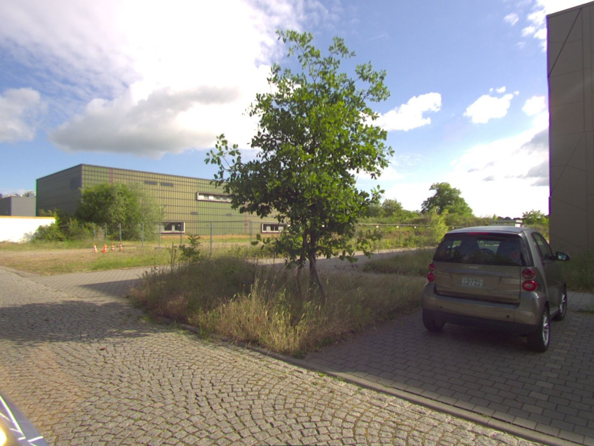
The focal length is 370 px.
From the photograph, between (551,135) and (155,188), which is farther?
(155,188)

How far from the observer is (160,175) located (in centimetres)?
5952

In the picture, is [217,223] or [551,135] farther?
[217,223]

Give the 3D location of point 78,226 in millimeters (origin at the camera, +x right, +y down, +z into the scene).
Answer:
(-22389, 340, 38106)

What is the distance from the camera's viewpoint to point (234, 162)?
263 inches

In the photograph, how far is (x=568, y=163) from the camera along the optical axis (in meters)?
14.8

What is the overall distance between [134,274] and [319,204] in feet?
30.3

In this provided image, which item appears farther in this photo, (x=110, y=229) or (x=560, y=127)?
(x=110, y=229)

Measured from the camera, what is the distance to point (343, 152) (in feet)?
23.5

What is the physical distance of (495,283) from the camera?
185 inches

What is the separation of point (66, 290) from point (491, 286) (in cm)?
1000

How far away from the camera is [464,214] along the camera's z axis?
256 feet

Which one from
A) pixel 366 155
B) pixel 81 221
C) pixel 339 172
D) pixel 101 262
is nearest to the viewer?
pixel 366 155

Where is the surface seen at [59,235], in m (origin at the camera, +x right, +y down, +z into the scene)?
(-22.45, 1.18, 35.13)

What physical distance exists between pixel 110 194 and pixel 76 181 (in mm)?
16465

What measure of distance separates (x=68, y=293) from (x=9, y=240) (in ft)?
104

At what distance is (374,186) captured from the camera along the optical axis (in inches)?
293

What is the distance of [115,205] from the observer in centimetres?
3990

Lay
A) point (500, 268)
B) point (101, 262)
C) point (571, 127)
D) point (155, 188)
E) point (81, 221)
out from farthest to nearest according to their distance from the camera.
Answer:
point (155, 188), point (81, 221), point (101, 262), point (571, 127), point (500, 268)

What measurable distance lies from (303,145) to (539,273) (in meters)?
4.56

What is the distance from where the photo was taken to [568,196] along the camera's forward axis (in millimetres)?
14788

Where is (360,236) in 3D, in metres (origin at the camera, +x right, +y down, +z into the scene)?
(1.15, 0.24, 6.68)

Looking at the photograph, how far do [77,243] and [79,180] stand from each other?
899 inches
